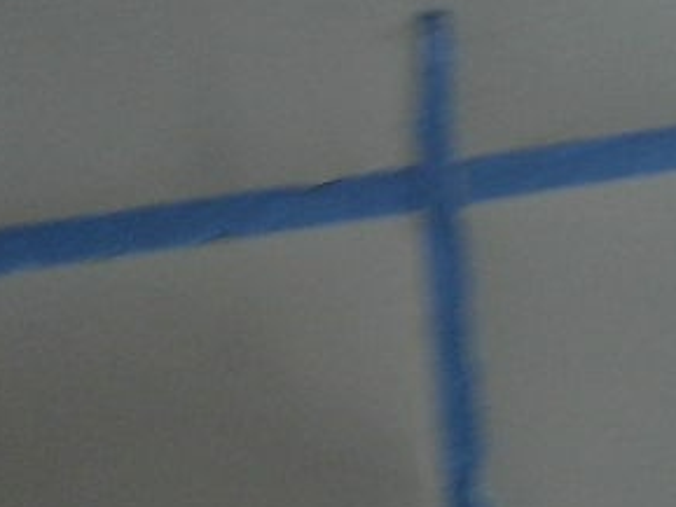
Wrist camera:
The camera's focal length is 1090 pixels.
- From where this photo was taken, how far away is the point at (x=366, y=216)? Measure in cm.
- 22.6 centimetres.
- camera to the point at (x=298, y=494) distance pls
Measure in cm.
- 22.2 centimetres.
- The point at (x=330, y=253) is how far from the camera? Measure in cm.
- 22.6 centimetres.
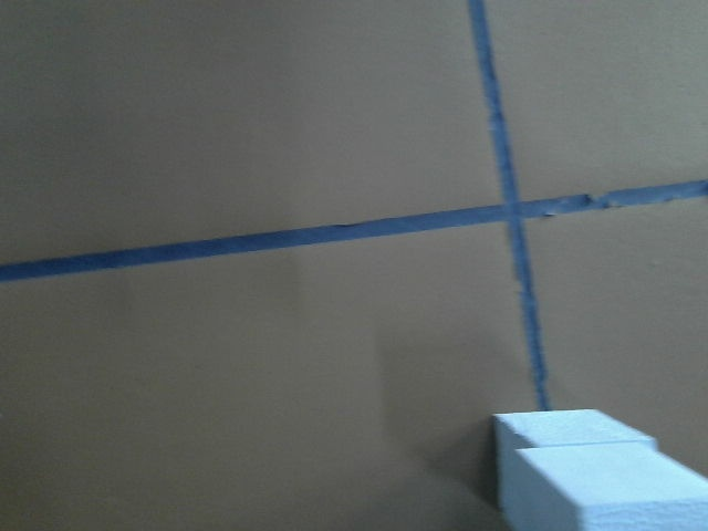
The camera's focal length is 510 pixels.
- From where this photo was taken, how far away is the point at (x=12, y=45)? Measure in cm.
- 29.3 centimetres.
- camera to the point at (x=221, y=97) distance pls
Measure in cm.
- 29.7 centimetres.
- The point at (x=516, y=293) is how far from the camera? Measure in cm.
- 30.3 centimetres.
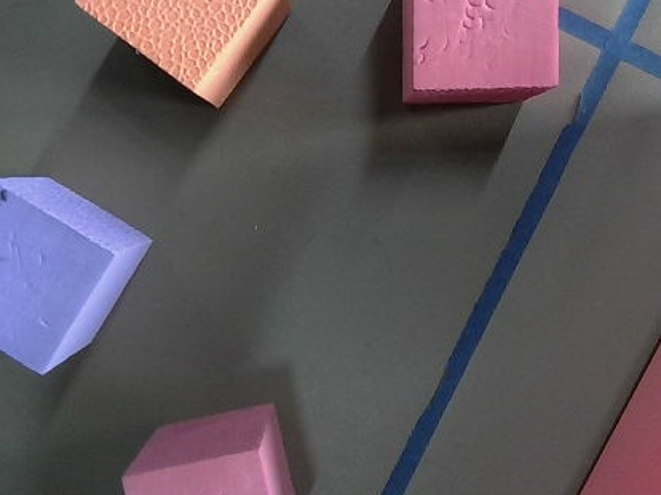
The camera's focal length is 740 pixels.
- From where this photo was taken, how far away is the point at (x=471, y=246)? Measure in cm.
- 36.2 centimetres.
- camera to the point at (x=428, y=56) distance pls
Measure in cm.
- 29.9 centimetres.
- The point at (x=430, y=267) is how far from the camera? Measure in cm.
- 36.4 centimetres.
